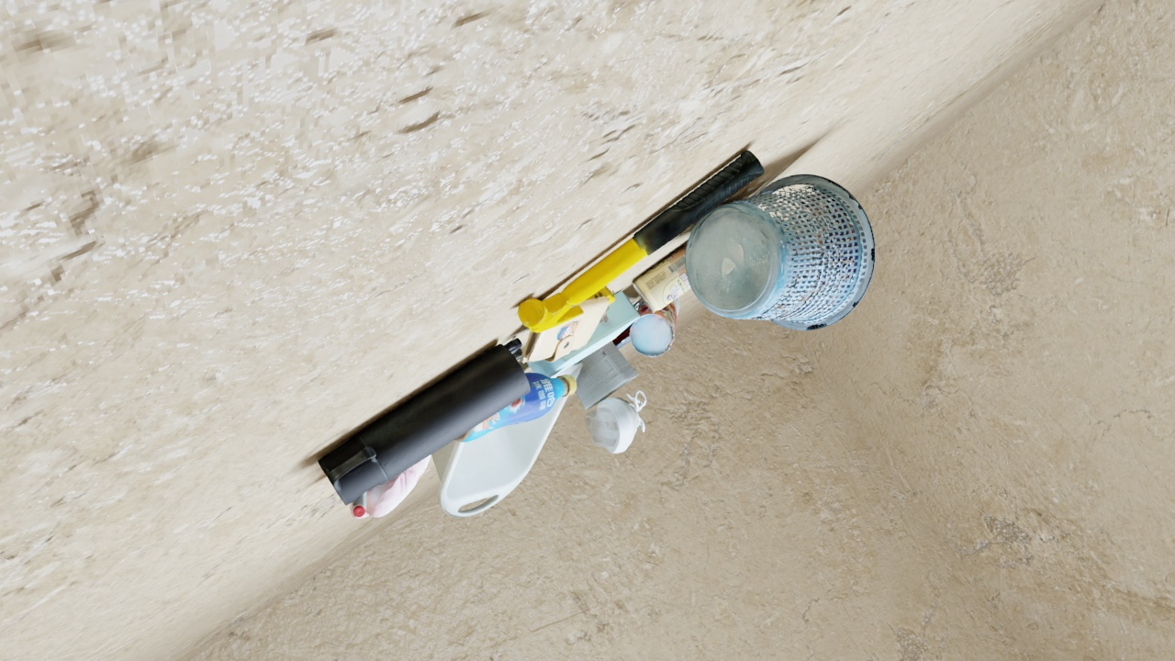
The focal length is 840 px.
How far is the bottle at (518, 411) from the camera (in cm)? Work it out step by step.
Edge pixels: (461, 440), (575, 378)
Real size parallel to the image plane ≈ 17.1 cm
Size in pixels = √((575 − 461)² + (440 − 378)²) = 130 px
Depth = focal length × real size ÷ size in pixels = 840 × 17.1 ÷ 130 = 110.5 cm
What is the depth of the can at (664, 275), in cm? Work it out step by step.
Edge pixels: (632, 287), (685, 250)
Real size parallel to the image plane ≈ 9.6 cm
Size in pixels = √((685 − 632)² + (287 − 250)²) = 65 px
Depth = focal length × real size ÷ size in pixels = 840 × 9.6 ÷ 65 = 124.1 cm
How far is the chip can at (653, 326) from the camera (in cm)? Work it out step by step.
Edge pixels: (674, 303), (637, 352)
Real size parallel to the image plane ≈ 9.9 cm
Size in pixels = √((674 − 637)² + (352 − 303)²) = 61 px
Depth = focal length × real size ÷ size in pixels = 840 × 9.9 ÷ 61 = 136.3 cm
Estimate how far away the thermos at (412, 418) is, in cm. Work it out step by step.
Edge pixels: (327, 477), (521, 352)
Real size parallel to the image plane ≈ 25.8 cm
Size in pixels = √((521 − 327)² + (477 − 352)²) = 231 px
Depth = focal length × real size ÷ size in pixels = 840 × 25.8 ÷ 231 = 93.8 cm
